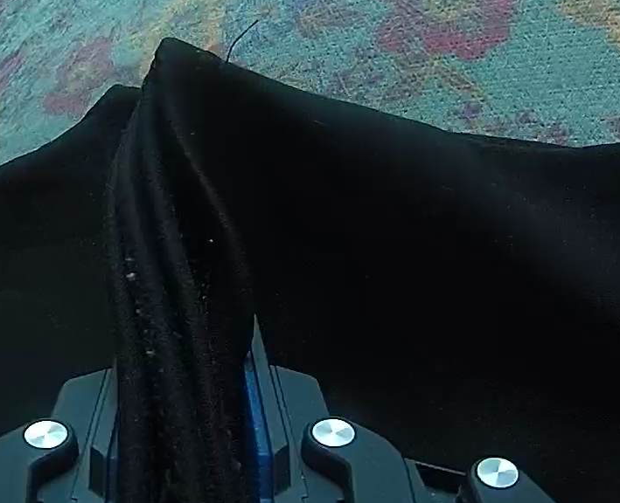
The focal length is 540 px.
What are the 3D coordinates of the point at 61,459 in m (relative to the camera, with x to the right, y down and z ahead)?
(-0.037, 0.034, 0.074)

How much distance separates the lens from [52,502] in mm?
67

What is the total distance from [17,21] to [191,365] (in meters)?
0.558

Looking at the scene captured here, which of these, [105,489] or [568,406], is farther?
[568,406]

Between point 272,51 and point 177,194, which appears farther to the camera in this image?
point 272,51

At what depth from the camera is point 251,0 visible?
305 mm

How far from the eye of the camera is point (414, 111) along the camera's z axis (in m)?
0.227

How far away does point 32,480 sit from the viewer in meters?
0.067

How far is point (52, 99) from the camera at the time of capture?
1.241ft

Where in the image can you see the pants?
[174, 261]

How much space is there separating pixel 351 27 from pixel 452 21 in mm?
55

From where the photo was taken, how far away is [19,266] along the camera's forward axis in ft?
0.966

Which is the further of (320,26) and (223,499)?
(320,26)

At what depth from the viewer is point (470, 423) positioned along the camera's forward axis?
0.504 feet

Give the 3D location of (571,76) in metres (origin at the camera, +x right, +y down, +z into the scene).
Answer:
(0.113, -0.068, 0.198)

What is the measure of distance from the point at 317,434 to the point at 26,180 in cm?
29.6

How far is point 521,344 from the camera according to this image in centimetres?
15.0
